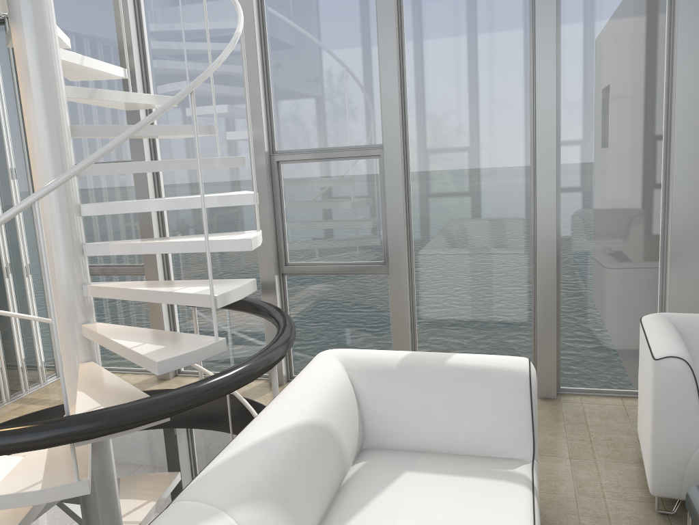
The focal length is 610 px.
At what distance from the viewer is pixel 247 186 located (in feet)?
13.8

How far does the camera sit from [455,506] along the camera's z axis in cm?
203

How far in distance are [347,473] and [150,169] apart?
6.29 feet

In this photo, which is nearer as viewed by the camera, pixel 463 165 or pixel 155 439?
pixel 463 165

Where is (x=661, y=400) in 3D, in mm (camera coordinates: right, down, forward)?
(1263, 559, 2448)

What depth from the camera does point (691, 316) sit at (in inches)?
115

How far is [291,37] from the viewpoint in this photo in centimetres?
394

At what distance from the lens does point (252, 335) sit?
441 centimetres

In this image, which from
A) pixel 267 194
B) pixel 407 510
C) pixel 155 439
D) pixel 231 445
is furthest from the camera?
pixel 155 439

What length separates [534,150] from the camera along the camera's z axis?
143 inches

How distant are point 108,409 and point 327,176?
7.40 feet

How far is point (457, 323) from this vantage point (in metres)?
3.98

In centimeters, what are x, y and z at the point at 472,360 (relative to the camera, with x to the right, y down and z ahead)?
(51, 40, 249)

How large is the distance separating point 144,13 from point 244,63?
5.25ft

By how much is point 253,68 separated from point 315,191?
882mm

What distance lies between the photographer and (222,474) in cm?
167

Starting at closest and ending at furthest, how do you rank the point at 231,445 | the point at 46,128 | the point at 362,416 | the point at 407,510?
the point at 231,445 → the point at 407,510 → the point at 362,416 → the point at 46,128

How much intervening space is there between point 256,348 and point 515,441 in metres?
2.46

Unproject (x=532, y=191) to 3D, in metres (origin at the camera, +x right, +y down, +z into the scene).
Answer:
(1.12, -0.44, 3.70)

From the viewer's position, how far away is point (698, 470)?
2.44 meters

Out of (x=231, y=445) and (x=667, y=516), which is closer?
(x=231, y=445)

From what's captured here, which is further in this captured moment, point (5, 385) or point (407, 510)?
point (5, 385)

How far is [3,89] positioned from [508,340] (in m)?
3.88
